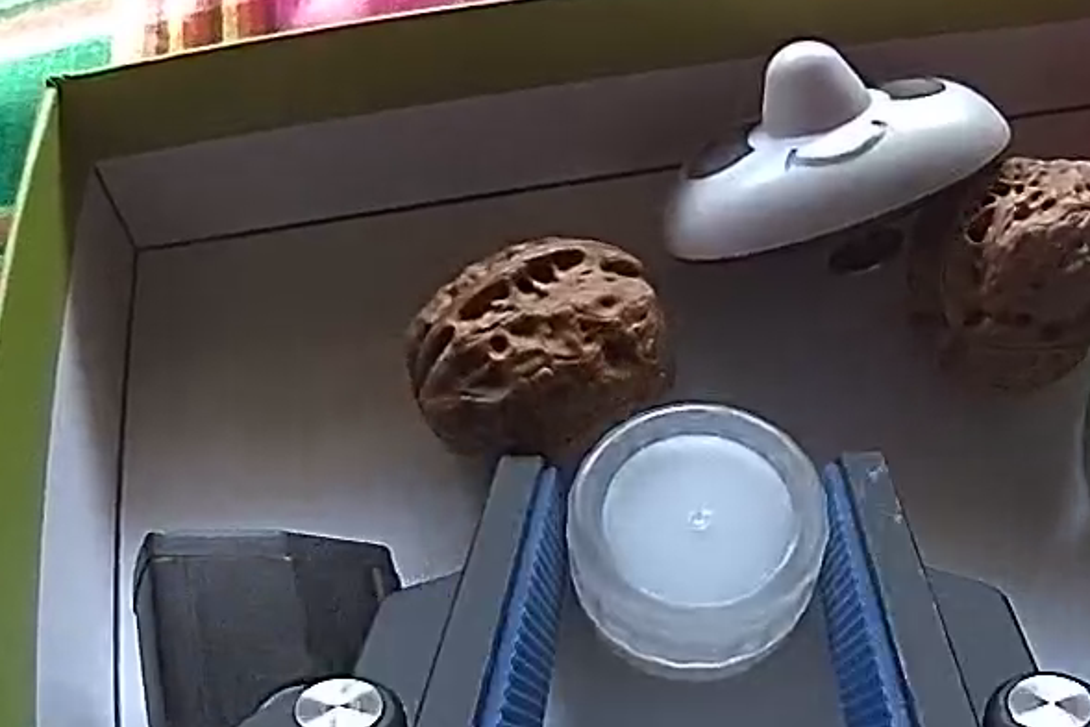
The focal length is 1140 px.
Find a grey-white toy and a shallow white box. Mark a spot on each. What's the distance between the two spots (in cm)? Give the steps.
Grey-white toy: at (833, 160), depth: about 13.0 cm
Shallow white box: at (97, 235), depth: about 13.7 cm
Difference across the image: about 9.5 cm
Depth difference = 13.7 - 13.0 = 0.7 cm
Total distance = sqrt(difference across the image^2 + depth difference^2) = sqrt(9.5^2 + 0.7^2) = 9.5 cm
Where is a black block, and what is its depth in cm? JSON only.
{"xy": [252, 605], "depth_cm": 10.1}
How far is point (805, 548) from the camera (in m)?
0.116
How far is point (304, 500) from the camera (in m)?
0.131
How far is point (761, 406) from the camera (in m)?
0.142
